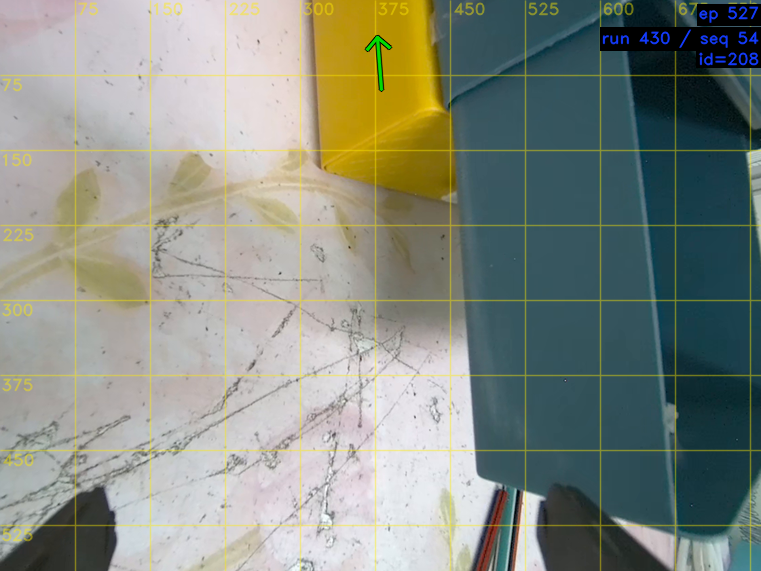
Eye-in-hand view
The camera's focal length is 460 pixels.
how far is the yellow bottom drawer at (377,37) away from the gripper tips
Estimated at 18 centimeters.

